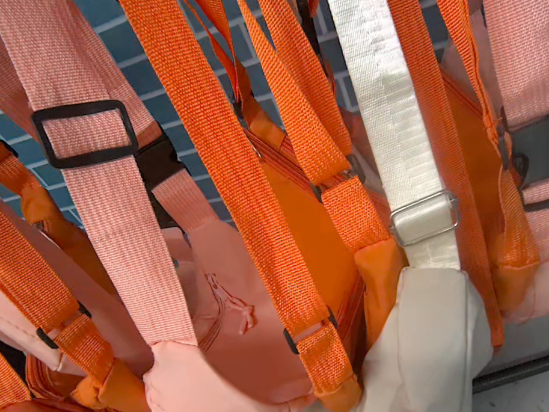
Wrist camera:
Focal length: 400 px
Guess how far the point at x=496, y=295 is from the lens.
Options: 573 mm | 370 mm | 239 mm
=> 239 mm
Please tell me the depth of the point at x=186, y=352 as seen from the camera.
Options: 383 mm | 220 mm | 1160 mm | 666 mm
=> 220 mm
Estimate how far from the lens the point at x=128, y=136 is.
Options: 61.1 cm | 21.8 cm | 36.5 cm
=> 21.8 cm
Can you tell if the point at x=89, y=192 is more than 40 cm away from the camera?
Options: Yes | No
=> No
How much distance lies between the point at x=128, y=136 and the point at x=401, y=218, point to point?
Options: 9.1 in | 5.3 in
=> 5.3 in
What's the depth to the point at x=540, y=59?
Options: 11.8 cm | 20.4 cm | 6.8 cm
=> 20.4 cm
